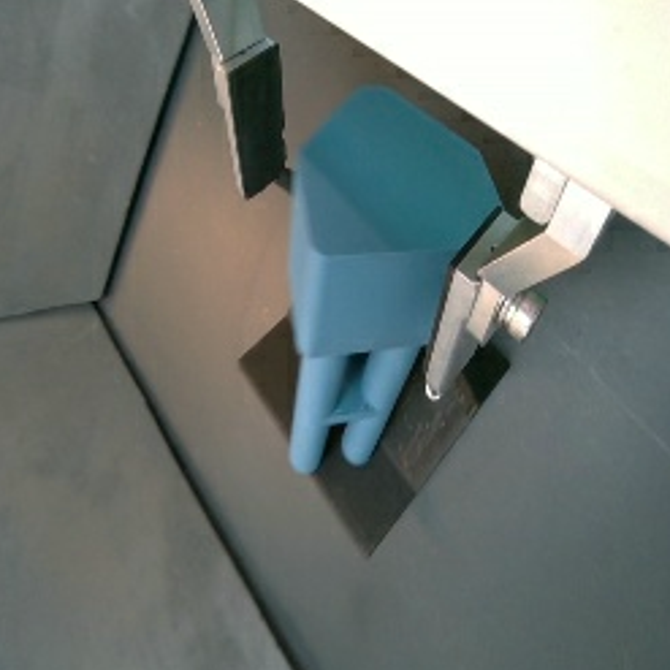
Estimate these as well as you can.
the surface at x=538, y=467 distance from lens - 22.0cm
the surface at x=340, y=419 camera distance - 20.1cm
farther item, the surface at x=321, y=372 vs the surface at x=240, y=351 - the surface at x=240, y=351
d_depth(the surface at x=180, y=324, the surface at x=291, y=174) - 15.1cm
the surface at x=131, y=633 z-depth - 30.8cm
